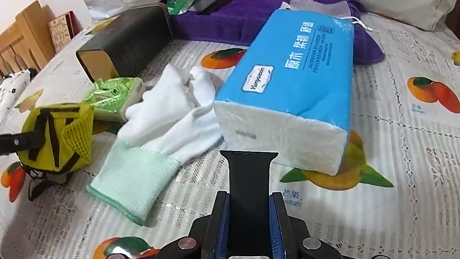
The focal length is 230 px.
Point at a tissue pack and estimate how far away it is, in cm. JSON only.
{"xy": [294, 86], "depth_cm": 14.3}
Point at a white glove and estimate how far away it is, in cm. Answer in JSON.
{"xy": [169, 124], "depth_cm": 19.8}
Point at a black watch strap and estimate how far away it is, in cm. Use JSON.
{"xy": [250, 185], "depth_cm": 11.7}
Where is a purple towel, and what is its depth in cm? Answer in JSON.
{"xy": [244, 10], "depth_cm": 34.5}
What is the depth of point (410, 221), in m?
0.134
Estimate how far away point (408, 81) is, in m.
0.224
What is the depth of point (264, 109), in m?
0.136
